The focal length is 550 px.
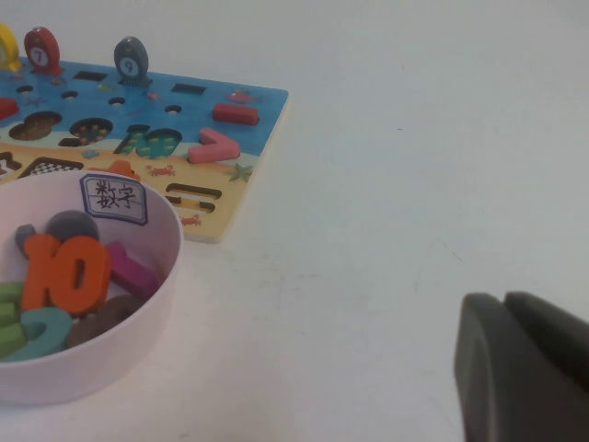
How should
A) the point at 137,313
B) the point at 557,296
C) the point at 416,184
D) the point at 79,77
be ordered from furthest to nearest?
the point at 79,77 > the point at 416,184 > the point at 557,296 > the point at 137,313

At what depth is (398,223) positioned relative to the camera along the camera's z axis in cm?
33.5

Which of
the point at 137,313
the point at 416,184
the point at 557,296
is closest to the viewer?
the point at 137,313

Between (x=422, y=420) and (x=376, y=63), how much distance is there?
0.350m

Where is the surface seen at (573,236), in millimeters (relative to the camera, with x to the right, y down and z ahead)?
(164, 5, 321)

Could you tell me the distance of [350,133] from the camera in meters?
0.416

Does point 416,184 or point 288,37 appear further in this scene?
point 288,37

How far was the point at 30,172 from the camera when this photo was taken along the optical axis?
1.214 ft

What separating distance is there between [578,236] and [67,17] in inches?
20.64

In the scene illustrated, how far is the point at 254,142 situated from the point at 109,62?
19.0cm

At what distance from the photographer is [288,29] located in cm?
55.6

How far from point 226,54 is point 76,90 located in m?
0.138

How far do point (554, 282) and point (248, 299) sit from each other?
0.160 m

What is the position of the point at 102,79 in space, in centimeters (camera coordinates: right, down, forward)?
(-15.4, -12.4, 46.8)

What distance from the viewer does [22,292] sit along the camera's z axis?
0.272 metres

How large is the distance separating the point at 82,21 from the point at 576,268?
51.2 centimetres

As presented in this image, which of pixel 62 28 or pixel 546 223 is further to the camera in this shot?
pixel 62 28

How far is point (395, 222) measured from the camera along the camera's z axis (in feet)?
1.102

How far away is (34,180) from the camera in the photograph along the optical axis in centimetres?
29.5

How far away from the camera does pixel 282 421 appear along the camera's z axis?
0.241 meters

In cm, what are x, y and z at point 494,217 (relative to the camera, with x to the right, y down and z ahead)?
(12.5, -0.6, 33.6)

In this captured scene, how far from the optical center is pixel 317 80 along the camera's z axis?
1.571ft

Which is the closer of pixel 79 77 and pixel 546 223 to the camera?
pixel 546 223
